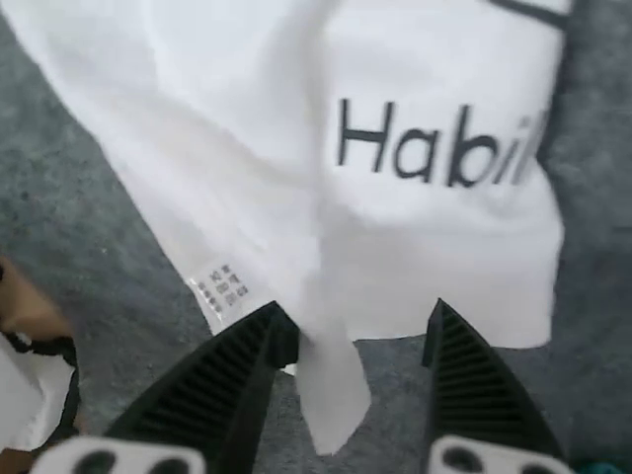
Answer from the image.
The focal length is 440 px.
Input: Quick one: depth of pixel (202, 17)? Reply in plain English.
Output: Roughly 0.124 m from the viewpoint.
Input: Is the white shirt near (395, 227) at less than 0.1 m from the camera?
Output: no
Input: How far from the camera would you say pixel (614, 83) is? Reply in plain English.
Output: Depth: 0.114 m.
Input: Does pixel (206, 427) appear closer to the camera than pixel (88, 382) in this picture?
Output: yes
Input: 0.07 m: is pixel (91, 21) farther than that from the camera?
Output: yes
